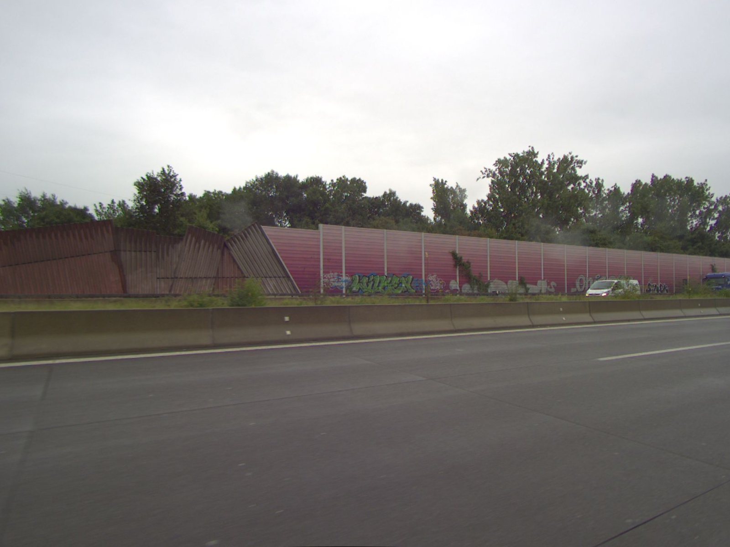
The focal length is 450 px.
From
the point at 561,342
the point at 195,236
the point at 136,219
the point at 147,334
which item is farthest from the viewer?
the point at 136,219

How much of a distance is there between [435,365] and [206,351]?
442 centimetres

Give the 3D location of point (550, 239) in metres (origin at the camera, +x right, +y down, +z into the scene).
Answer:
(22.88, -3.99, 56.80)

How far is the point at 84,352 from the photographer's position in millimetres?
8148

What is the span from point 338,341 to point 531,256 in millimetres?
42133

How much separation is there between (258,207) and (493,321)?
6077cm

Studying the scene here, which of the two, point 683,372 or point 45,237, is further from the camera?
point 45,237

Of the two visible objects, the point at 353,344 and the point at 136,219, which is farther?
the point at 136,219

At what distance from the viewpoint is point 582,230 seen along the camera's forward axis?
65.5 meters

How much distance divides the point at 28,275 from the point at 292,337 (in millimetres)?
22569

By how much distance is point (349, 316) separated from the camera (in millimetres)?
11635

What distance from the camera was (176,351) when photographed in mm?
8409

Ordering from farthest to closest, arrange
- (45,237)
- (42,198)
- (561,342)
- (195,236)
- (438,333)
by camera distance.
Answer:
(42,198)
(195,236)
(45,237)
(438,333)
(561,342)

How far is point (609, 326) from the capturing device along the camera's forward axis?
1465cm

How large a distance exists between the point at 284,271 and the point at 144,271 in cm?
954

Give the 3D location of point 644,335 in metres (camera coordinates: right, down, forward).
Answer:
(7.66, 1.64, 12.66)

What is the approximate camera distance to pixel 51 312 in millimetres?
8085

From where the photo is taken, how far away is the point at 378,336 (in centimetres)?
1128

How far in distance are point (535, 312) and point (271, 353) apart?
10.4 meters

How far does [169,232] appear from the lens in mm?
35302

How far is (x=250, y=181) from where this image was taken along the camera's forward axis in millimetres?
72736

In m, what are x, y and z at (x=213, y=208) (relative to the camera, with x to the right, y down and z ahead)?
(-22.00, -9.09, 64.34)
